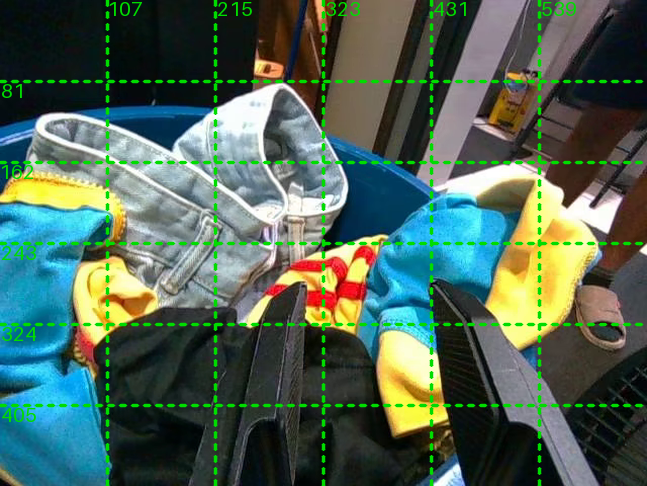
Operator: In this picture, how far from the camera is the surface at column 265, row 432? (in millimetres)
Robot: Approximately 68 millimetres
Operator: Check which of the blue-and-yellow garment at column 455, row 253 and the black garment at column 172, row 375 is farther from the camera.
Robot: The blue-and-yellow garment
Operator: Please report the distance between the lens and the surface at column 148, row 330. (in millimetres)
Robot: Approximately 168 millimetres
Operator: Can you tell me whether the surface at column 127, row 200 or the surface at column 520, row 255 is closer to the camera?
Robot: The surface at column 520, row 255
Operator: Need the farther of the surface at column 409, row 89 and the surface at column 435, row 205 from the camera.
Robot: The surface at column 409, row 89
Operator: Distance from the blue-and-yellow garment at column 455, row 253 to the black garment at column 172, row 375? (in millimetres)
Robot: Approximately 154 millimetres
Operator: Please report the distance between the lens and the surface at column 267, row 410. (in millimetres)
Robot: Approximately 69 millimetres
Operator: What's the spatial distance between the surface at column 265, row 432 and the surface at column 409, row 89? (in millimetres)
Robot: Approximately 1080 millimetres
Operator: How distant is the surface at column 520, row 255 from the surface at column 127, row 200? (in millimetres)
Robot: Approximately 212 millimetres
